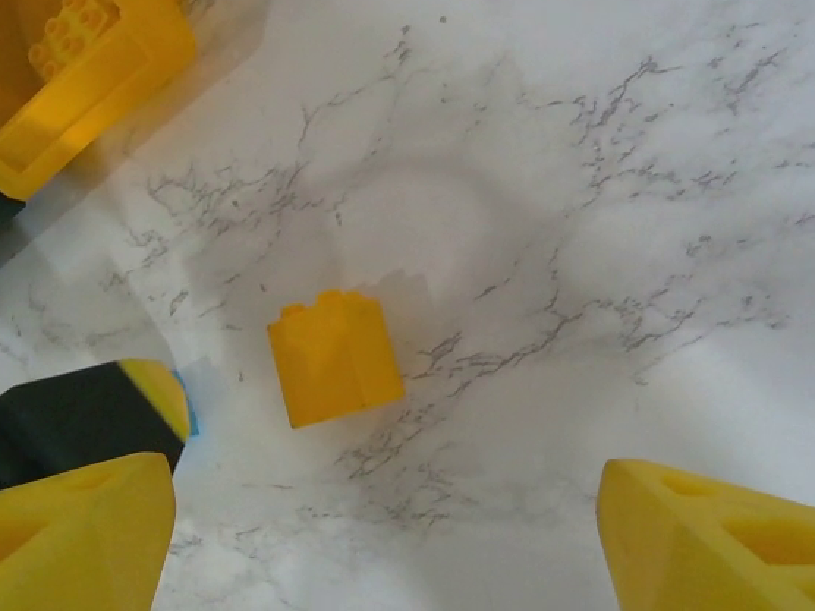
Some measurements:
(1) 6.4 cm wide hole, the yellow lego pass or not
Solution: yep
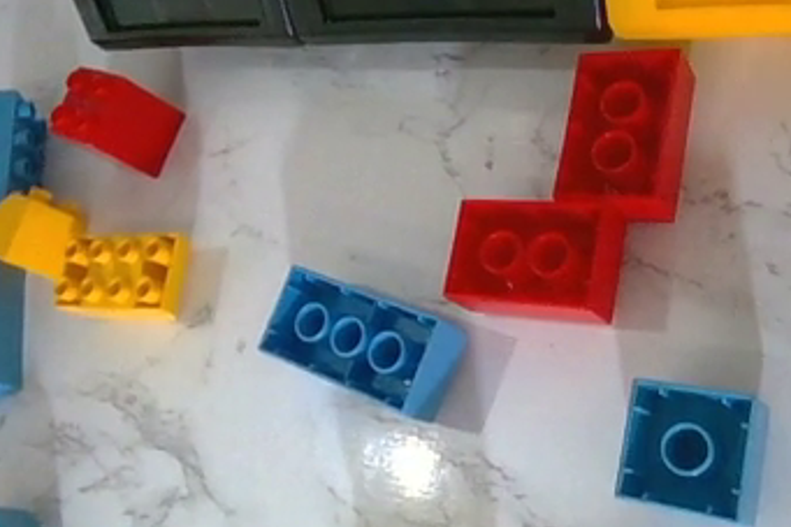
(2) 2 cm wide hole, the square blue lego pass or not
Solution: nope
